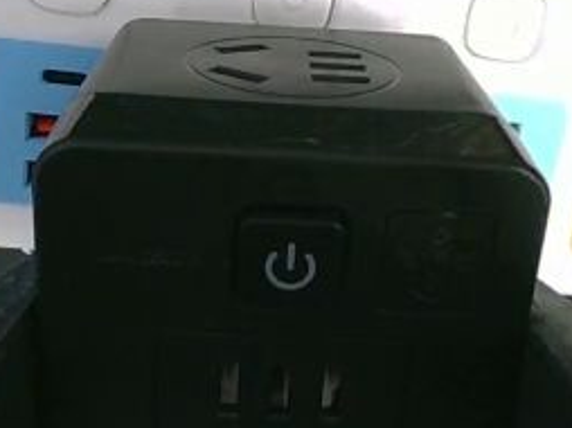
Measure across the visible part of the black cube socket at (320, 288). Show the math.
Physical span: about 5.7 cm
Endpoints: (42, 279), (531, 295)
Span in pixels = sqrt((531 - 42)^2 + (295 - 279)^2) = 489 px
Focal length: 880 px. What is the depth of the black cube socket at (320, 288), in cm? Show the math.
Depth = focal length * physical span / span in pixels = 880 * 5.7 / 489 = 10.3 cm
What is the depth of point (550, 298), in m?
0.119
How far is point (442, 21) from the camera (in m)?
0.171
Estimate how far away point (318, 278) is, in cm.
10.1
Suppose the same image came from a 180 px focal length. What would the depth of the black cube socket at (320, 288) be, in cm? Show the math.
Depth = focal length * physical span / span in pixels = 180 * 5.7 / 489 = 2.1 cm
